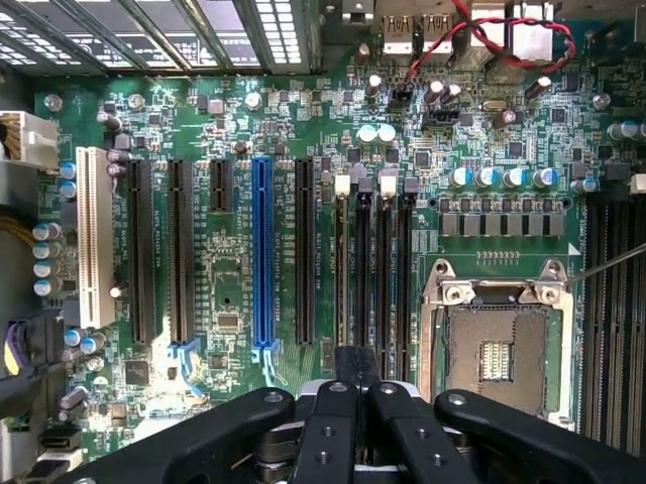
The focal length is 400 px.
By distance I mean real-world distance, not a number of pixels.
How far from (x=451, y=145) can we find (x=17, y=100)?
0.210m

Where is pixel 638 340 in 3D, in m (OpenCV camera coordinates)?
(0.157, 0.047, 0.195)

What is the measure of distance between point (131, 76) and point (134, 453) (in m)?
0.179

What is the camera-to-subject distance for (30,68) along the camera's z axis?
0.183 m

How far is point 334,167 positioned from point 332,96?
3.5 centimetres

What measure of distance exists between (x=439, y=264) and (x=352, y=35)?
0.117 meters

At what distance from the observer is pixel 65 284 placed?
0.198 metres

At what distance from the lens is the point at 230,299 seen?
0.199 metres

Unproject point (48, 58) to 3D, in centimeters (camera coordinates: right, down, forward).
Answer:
(-12.1, -8.4, 17.5)

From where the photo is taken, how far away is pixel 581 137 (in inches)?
7.59

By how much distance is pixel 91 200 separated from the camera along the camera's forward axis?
0.182 metres

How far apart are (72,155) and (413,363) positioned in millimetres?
198

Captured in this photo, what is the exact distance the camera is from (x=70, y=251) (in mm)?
197

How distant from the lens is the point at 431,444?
80mm

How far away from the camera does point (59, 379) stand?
195mm

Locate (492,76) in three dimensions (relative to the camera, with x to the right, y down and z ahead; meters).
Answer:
(0.081, -0.081, 0.187)

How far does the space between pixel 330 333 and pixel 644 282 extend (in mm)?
157

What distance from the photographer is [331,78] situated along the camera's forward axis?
0.633 feet
